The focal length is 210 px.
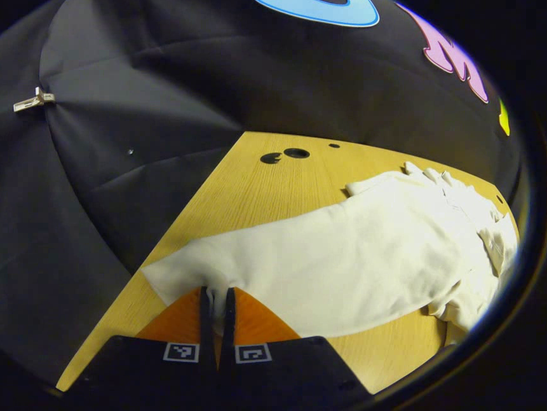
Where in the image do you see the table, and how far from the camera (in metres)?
(253, 184), 0.300 metres

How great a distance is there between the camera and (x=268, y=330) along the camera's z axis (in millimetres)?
88

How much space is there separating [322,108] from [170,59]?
364 mm

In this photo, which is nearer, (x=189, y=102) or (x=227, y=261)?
(x=227, y=261)

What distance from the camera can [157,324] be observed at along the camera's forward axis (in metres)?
0.077

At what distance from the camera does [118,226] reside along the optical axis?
1.304 feet

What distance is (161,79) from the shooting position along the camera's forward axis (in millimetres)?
322

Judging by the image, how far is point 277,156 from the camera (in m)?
0.388

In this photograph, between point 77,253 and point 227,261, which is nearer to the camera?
point 227,261

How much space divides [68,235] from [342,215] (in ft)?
1.764

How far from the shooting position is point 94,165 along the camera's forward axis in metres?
0.321

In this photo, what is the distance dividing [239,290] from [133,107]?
464 millimetres

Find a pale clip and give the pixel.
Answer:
(33, 100)

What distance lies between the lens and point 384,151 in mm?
470

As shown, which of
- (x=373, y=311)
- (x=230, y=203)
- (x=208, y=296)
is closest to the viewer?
(x=208, y=296)

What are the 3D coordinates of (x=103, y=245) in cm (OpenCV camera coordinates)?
(-40.8, 11.9, 36.3)

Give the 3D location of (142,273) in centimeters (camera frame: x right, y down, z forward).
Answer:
(-11.6, 7.5, 15.0)

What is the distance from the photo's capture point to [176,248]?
187 millimetres

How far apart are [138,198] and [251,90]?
0.398m
